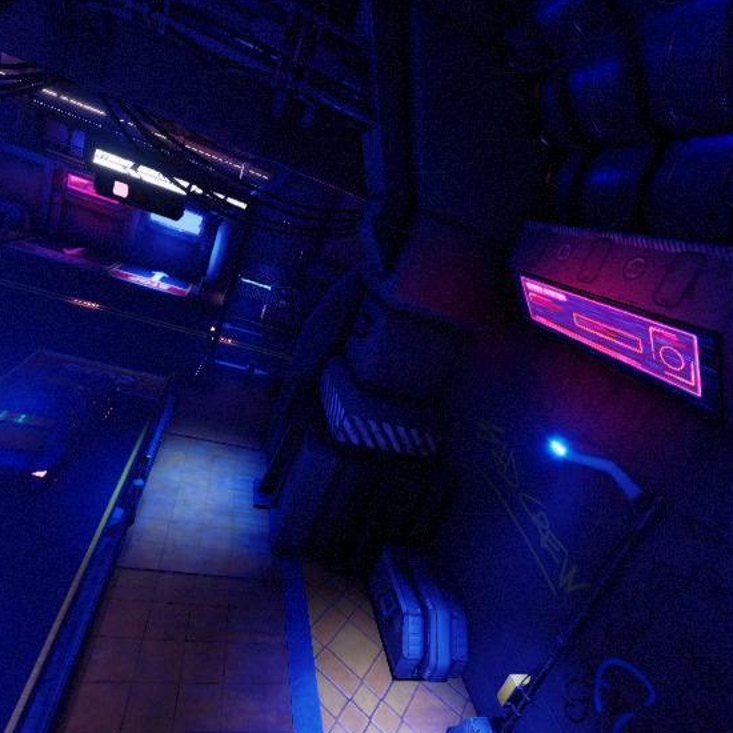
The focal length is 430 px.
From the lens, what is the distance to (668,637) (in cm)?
576

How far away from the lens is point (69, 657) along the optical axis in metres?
5.49

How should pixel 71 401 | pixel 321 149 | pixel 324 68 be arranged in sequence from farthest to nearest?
pixel 321 149 → pixel 71 401 → pixel 324 68

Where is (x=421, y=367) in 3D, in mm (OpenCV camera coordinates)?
(1297, -1, 10167)

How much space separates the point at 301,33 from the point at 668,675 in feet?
37.5

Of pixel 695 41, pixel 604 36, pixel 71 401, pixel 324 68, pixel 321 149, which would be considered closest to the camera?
pixel 695 41

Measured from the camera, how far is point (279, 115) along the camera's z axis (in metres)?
11.1

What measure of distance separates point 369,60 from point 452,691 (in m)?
12.4

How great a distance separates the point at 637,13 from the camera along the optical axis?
5.42m

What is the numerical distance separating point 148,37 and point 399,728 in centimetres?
1552

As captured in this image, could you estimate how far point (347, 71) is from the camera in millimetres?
8000

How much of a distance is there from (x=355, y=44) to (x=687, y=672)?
36.0 feet

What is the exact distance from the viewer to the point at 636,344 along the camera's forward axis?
6.56m

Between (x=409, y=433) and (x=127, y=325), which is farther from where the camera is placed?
(x=127, y=325)

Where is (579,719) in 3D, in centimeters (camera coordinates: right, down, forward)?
(314, 521, 657)

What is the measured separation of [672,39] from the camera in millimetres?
5433

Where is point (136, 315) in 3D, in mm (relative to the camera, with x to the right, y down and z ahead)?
(-11408, -2568, 20747)

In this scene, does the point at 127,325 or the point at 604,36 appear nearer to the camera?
the point at 604,36

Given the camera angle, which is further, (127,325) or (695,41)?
(127,325)

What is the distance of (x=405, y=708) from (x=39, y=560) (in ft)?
24.0

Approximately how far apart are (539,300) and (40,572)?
10797 mm

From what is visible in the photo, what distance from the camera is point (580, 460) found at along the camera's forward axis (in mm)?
4864

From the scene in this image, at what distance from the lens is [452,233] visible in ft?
28.4
